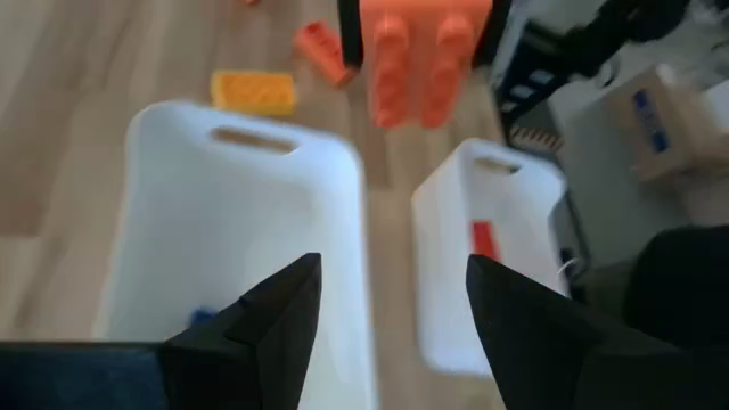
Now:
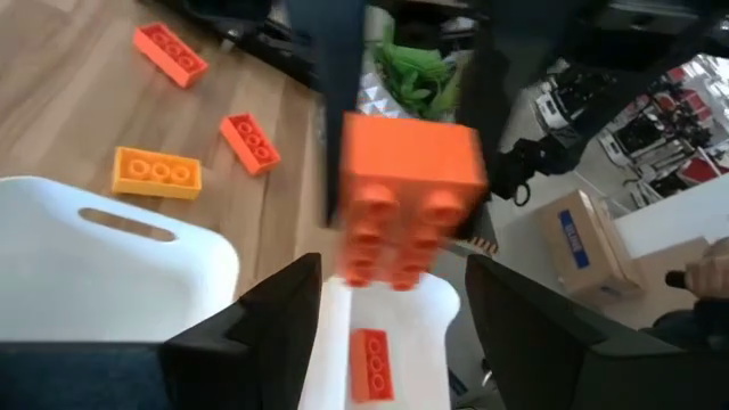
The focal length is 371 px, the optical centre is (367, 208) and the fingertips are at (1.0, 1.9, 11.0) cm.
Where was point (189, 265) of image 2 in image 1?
[310, 172]
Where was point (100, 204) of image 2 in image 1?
[229, 121]
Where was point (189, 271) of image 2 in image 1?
[311, 177]
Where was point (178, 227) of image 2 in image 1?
[298, 135]
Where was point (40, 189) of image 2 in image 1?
[175, 115]
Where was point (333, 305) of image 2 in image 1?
[446, 198]
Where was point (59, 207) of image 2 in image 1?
[193, 130]
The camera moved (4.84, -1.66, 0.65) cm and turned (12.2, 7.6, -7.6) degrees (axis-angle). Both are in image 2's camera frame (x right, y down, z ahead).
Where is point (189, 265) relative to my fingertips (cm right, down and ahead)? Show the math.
Same point in image 1: (310, 172)
Lens distortion: small
With the camera's turn undone = (310, 172) rotated by (-12.2, -7.6, 7.6) degrees = (258, 240)
Disparity in x = 258 - 189 = 69 px
Pixels from centre = 258 - 367 = -109 px
Depth = (focal length * move right - pixels from centre * move ahead) / disparity = (371 * 4.84 - (-109) * 0.65) / 69 = (1795.64 - (-70.85)) / 69 = 1866.49 / 69 = 27.1 cm
Right of the camera = (x - centre x) * depth / focal length = (189 - 367) * 27.1 / 371 = -13.0 cm
Down from the camera = (y - centre y) * depth / focal length = (265 - 208) * 27.1 / 371 = 4.2 cm
From the fingertips = (right, down, depth) - fingertips = (-13.0, 4.2, 27.1) - (1.0, 1.9, 11.0) = (-14.0, 2.3, 16.1) cm
Between the fingers? no
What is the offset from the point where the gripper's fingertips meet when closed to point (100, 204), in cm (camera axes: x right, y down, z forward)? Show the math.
Same point in image 1: (229, 121)
Lens distortion: small
With the camera's turn undone = (229, 121) rotated by (-12.2, -7.6, 7.6) degrees = (184, 178)
Disparity in x = 184 - 100 = 84 px
Pixels from centre = 184 - 367 = -183 px
Depth = (focal length * move right - pixels from centre * move ahead) / disparity = (371 * 4.84 - (-183) * 0.65) / 84 = (1795.64 - (-118.95)) / 84 = 1914.59 / 84 = 22.8 cm
Right of the camera ~ -16.6 cm
Down from the camera ~ -0.3 cm
From the fingertips = (right, down, depth) - fingertips = (-16.6, -0.3, 22.8) - (1.0, 1.9, 11.0) = (-17.6, -2.2, 11.8) cm
Between the fingers? no
